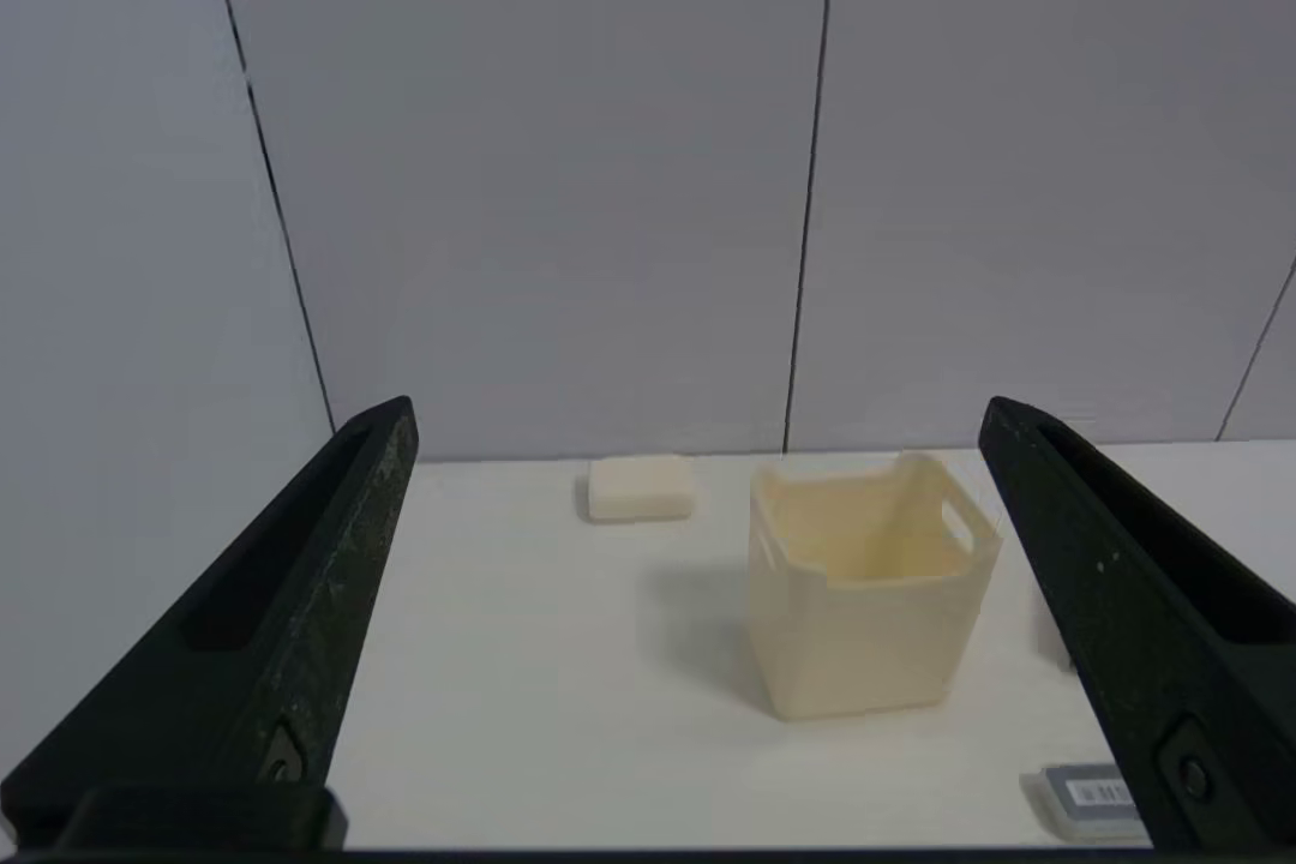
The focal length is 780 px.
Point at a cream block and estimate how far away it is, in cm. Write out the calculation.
Position in the image: (641, 486)
Edge pixels: (582, 492), (694, 486)
Size in pixels = √((694 − 582)² + (492 − 486)²) = 112 px
Physical size ≈ 8.8 cm
Distance from the camera = focal length × physical size ÷ size in pixels = 780 × 8.8 ÷ 112 = 61.3 cm
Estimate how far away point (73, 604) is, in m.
0.372
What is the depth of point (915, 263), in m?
0.613
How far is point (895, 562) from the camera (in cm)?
50.2
